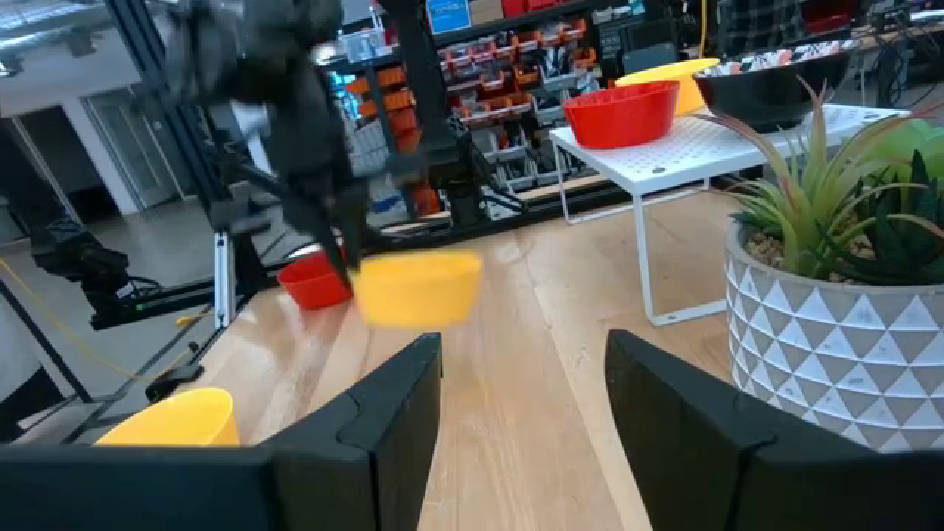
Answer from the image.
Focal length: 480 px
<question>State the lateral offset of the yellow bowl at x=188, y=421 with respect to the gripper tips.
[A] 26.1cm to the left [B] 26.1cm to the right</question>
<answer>[A]</answer>
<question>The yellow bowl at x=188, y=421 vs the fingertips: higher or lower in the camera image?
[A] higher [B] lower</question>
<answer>[B]</answer>
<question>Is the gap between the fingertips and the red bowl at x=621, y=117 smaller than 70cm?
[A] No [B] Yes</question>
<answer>[B]</answer>
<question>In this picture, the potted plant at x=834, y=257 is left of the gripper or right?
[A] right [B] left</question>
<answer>[A]</answer>
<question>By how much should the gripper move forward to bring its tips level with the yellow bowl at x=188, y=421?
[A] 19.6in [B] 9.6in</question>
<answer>[B]</answer>
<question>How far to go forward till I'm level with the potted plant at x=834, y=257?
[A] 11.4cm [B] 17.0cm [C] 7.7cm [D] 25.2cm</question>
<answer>[A]</answer>
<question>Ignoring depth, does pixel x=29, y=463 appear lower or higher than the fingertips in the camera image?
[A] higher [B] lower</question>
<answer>[B]</answer>
